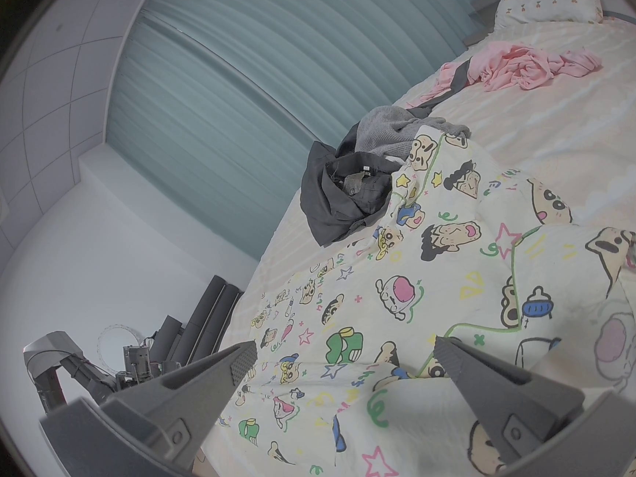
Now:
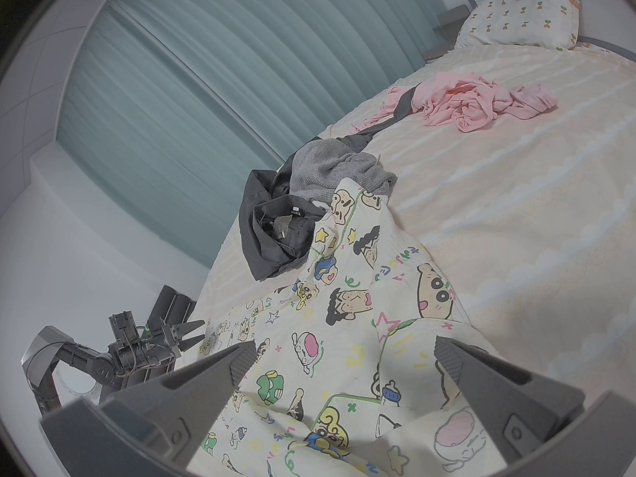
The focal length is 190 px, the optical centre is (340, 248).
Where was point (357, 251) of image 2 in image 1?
[449, 187]
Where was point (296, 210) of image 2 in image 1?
[366, 169]
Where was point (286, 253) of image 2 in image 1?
[360, 208]
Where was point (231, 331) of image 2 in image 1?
[290, 298]
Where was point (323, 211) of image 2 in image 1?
[398, 165]
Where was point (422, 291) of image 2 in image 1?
[537, 202]
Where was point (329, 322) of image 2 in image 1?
[426, 258]
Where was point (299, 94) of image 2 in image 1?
[346, 87]
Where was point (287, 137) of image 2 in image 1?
[336, 131]
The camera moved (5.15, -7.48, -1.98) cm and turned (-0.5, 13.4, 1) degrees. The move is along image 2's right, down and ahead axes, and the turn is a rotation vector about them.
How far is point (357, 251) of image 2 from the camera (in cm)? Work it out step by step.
Same point in image 1: (449, 187)
Lens distortion: too large to triangulate
Estimated depth: about 22.9 cm
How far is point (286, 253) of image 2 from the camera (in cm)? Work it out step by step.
Same point in image 1: (360, 208)
Lens distortion: small
Corrected for the turn = (360, 208) rotated by (0.5, -13.4, -1) degrees = (315, 206)
Disparity in y = 206 - 253 = -47 px
Pixels from centre = 206 - 248 = -42 px
Depth = (focal length * move down - pixels from centre * move ahead) / disparity = (190 * (-7.48) - (-42) * (-1.98)) / (-47) = (-1421.2 - 83.16) / (-47) = -1504.36 / (-47) = 32.0 cm
